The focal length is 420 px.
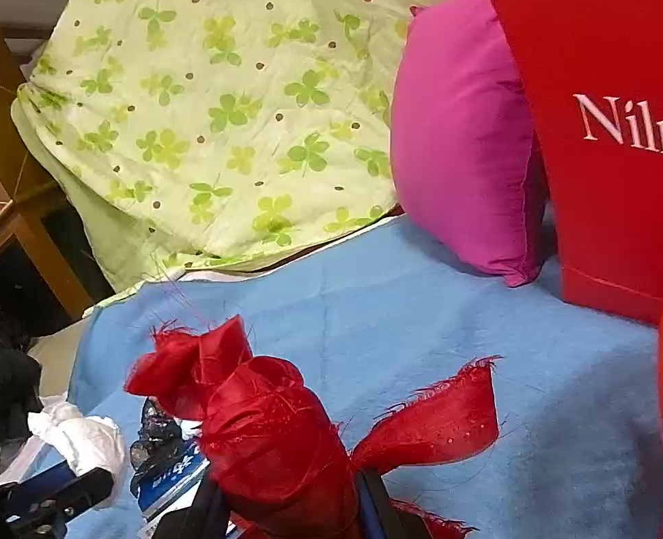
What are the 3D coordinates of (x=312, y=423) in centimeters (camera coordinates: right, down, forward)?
(-0.5, 4.1, 10.5)

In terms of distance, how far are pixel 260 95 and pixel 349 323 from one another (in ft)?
2.30

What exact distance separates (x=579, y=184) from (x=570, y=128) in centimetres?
4.3

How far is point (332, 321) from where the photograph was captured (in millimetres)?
478

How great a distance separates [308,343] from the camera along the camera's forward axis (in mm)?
455

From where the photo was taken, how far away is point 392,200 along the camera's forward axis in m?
0.85

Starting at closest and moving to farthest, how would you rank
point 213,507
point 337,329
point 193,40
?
point 213,507, point 337,329, point 193,40

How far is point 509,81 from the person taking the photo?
13.61 inches

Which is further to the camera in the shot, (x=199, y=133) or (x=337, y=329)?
(x=199, y=133)

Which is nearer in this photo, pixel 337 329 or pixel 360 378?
pixel 360 378

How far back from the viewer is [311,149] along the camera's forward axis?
3.004 ft

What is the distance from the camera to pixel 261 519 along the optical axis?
9.6 cm

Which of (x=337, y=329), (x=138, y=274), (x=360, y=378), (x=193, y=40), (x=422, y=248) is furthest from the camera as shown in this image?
(x=138, y=274)

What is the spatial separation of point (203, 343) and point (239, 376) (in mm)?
16

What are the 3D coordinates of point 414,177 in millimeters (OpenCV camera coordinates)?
(105, -119, 520)

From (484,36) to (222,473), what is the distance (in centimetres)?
43.1

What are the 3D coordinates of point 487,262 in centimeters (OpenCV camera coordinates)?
(16.5, -1.3, 42.3)

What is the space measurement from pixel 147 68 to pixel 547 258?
3.239ft

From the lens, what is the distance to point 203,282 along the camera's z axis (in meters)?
0.76

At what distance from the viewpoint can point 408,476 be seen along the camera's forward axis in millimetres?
249

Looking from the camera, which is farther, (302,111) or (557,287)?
(302,111)

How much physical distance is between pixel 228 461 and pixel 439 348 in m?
0.28

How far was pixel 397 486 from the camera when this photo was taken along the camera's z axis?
244 mm
